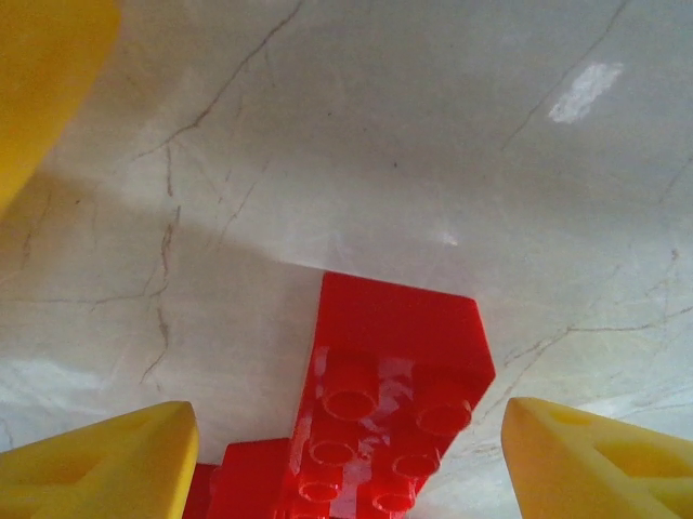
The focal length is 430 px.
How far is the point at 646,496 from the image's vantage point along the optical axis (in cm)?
5.5

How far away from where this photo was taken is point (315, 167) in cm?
7.1

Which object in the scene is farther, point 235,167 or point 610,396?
point 610,396

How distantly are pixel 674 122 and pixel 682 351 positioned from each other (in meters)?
0.055

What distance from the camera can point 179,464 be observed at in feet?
0.276

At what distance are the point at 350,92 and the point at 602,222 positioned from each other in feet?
0.162

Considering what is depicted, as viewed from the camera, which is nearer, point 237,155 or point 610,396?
point 237,155

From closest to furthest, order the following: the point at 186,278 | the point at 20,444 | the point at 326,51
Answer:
the point at 326,51 < the point at 186,278 < the point at 20,444

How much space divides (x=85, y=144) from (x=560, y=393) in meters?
0.114

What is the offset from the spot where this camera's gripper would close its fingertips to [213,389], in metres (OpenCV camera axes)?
(-0.034, -0.002, 0.017)

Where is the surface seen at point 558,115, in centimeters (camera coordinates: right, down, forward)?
(3.3, -2.2, 6.4)

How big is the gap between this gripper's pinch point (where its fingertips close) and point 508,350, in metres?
0.039

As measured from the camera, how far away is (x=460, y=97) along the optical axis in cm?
6.3

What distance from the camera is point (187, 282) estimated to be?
8.8 centimetres

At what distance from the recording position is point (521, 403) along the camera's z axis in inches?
3.35

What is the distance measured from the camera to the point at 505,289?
84 mm

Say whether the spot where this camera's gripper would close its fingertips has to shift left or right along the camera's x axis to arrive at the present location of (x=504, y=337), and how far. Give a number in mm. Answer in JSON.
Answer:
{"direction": "right", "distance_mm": 34}

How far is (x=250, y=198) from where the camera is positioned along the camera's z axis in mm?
75

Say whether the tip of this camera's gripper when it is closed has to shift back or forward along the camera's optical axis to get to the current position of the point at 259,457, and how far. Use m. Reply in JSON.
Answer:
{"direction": "forward", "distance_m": 0.025}

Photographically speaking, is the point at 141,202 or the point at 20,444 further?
the point at 20,444

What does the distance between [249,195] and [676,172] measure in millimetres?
70

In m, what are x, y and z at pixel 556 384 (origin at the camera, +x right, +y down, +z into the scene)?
(0.051, 0.029, 0.100)

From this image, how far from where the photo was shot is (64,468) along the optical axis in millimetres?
71

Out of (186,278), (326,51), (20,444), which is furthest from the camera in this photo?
(20,444)

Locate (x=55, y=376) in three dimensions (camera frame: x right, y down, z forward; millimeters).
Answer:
(-75, 30, 110)

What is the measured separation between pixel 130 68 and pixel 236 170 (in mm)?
21

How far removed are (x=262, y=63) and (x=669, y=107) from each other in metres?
0.060
